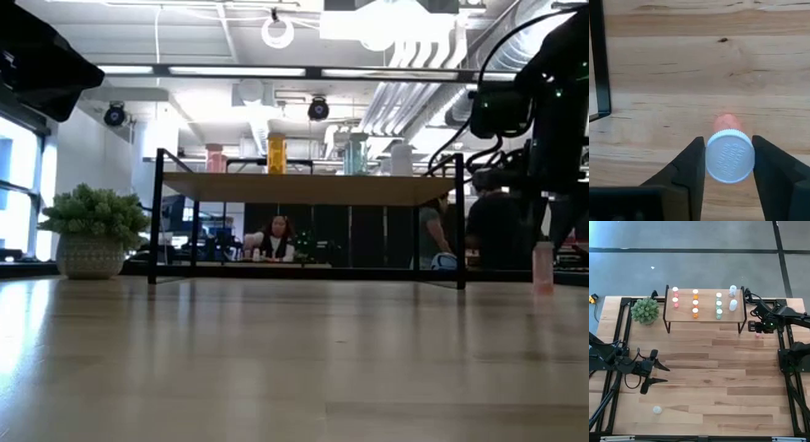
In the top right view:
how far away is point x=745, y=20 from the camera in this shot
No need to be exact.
Its depth is about 15 cm.
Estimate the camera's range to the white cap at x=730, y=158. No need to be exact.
Approximately 9 cm.
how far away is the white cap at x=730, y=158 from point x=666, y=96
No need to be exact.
About 9 cm apart.
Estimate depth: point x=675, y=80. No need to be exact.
It's roughly 16 cm from the lens.
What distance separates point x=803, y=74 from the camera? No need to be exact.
Depth: 15 cm.
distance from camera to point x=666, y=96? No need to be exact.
16 cm.
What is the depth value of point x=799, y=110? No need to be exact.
Estimated at 15 cm.
